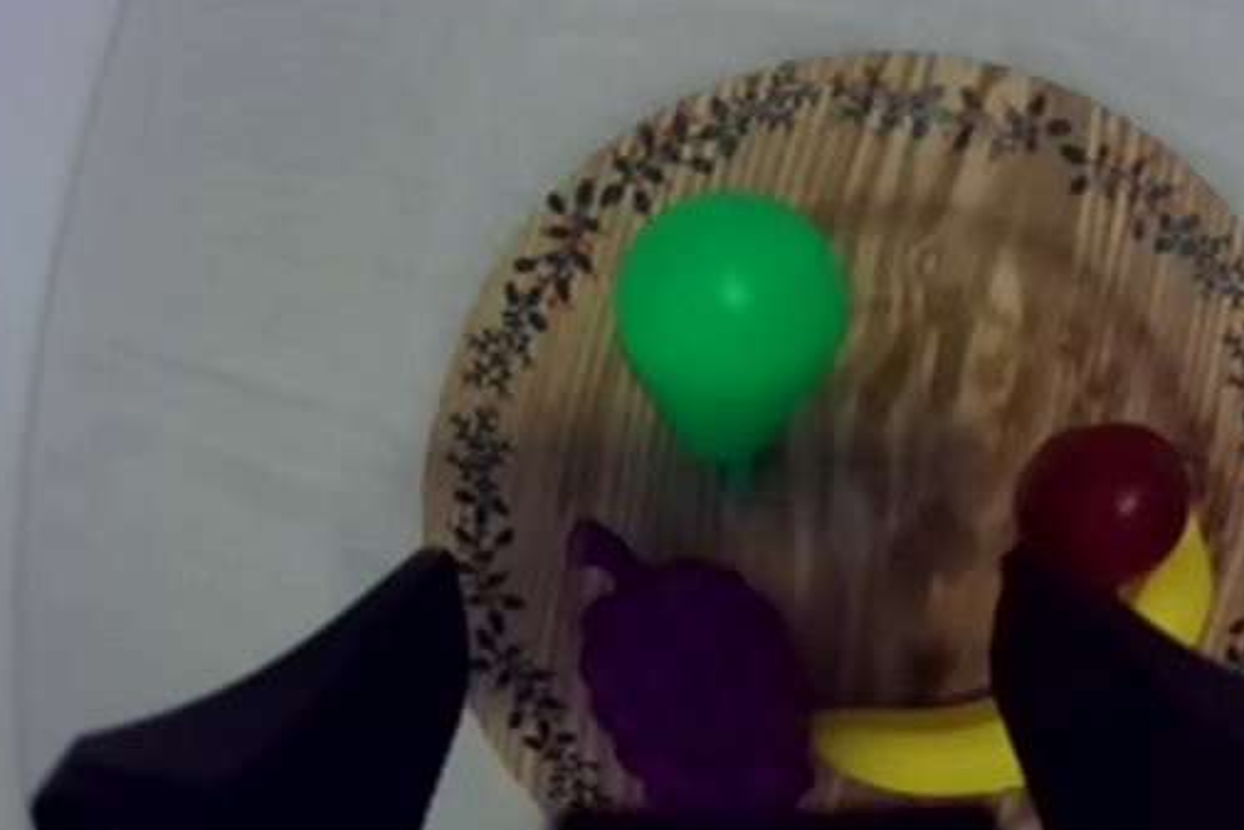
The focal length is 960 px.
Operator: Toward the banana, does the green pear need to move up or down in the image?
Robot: down
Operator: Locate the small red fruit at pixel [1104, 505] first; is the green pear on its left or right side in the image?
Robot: left
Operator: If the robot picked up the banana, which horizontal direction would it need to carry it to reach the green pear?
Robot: left
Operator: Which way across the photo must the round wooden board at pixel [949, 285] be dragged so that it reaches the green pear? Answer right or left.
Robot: left
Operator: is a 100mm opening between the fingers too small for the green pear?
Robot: No.
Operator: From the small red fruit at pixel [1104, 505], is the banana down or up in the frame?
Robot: down
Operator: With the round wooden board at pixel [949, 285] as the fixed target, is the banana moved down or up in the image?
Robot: up
